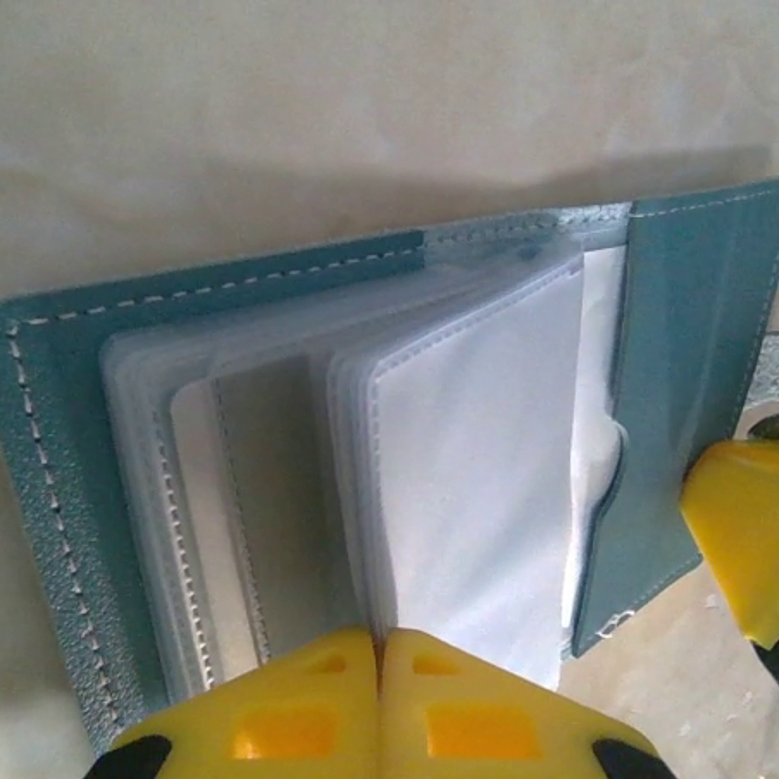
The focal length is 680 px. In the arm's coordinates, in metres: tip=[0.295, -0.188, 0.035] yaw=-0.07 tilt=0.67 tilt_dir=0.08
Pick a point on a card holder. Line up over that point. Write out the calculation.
Card holder: at (43, 448)
Going straight down, the gripper lands at: (343, 633)
Error right in the image ~ -0.034 m
Error up in the image ~ 0.035 m
Image right, in the arm's axes = (cos(yaw), sin(yaw)) = (cos(-0.07), sin(-0.07)) = (0.998, -0.070)
Image up, in the arm's axes = (-sin(yaw), cos(yaw)) = (0.070, 0.998)
Move = error right * image right + error up * image up = -0.034 * (0.998, -0.070) + 0.035 * (0.070, 0.998) = (-0.031, 0.037) m
Target = tip + move = (0.295, -0.188) + (-0.031, 0.037) = (0.264, -0.151) m
Length of the move = sqrt((-0.031)**2 + 0.037**2) = 0.048 m
Lined up to begin with (within 0.02 m)? 0.048 >= 0.02, so no
